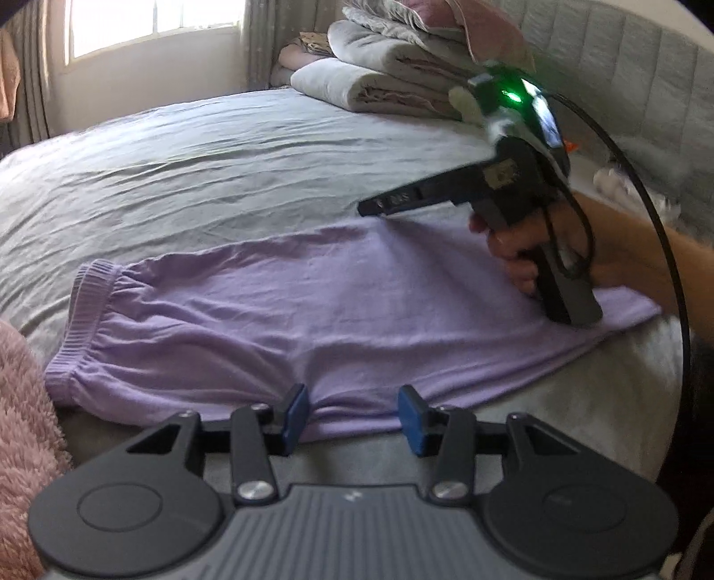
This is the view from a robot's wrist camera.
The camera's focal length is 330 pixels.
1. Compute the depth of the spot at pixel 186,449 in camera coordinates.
Roughly 7.2 centimeters from the viewpoint.
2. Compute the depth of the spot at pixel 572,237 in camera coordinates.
Roughly 18.8 centimeters from the viewpoint.
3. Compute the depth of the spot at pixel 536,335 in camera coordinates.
Roughly 20.2 centimeters from the viewpoint.
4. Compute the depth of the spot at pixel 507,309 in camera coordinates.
Roughly 21.9 centimeters from the viewpoint.
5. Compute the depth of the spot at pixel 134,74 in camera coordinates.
Roughly 144.5 centimeters from the viewpoint.
